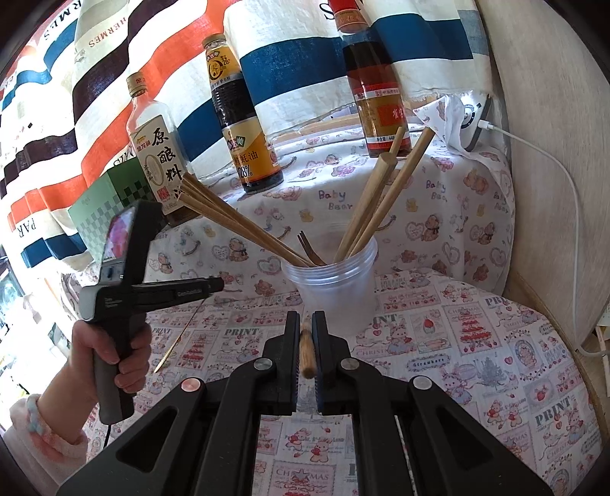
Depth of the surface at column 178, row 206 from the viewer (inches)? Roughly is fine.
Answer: Somewhere near 12 inches.
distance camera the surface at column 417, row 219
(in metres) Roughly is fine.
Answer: I'd say 0.27 metres.
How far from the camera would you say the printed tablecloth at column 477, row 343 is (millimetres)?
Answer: About 182 millimetres.
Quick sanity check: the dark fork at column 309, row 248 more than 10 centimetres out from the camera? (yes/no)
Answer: Yes.
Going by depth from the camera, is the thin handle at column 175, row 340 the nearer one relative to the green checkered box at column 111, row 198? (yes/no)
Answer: No.
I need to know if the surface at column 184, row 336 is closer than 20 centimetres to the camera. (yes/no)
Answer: No.
